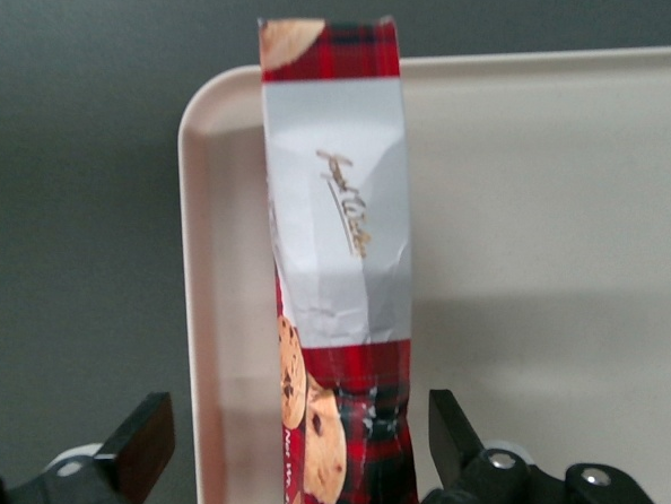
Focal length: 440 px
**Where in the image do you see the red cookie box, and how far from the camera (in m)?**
(338, 248), 0.104 m

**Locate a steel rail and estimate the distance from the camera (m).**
no steel rail visible

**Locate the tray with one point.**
(530, 201)

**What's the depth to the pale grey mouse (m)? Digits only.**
pale grey mouse not visible

